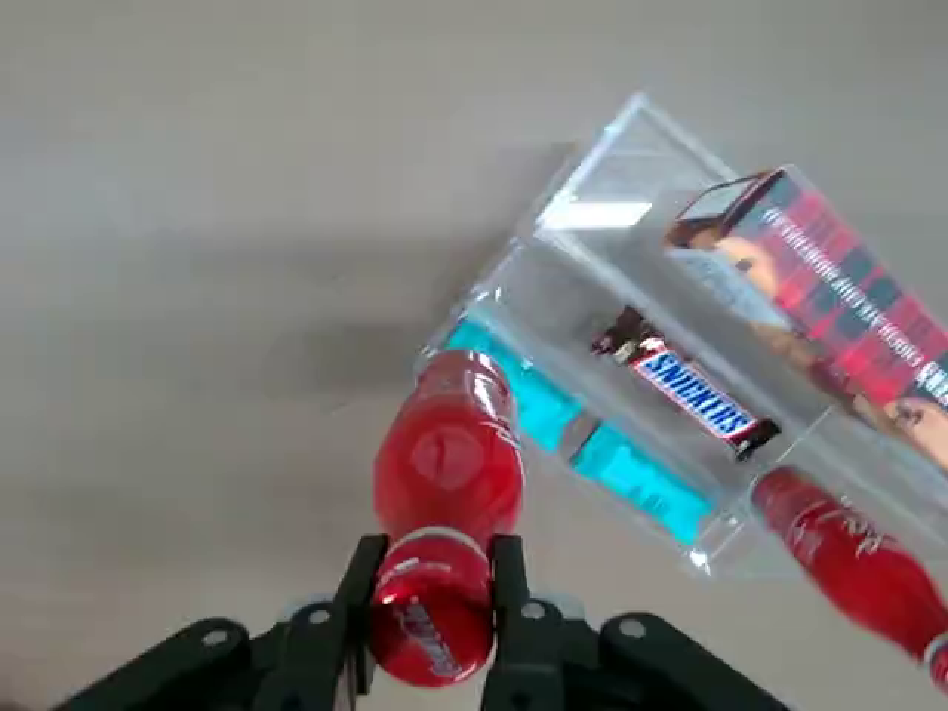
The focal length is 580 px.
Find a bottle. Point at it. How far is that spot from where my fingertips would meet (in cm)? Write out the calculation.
Where the fingertips would meet: at (444, 559), depth ≈ 15.6 cm
Bottle: at (449, 467), depth ≈ 16.8 cm
Forward = object depth - fingertip depth = 16.8 - 15.6 = 1.2 cm
Right of the fingertips ≈ 0.1 cm
Down from the fingertips ≈ -2.3 cm
Total distance = sqrt(forward^2 + right^2 + down^2) = sqrt(1.2^2 + 0.1^2 + (-2.3)^2) = 2.6 cm
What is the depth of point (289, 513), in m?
0.527
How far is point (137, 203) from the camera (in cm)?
46.6
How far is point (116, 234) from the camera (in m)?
0.473
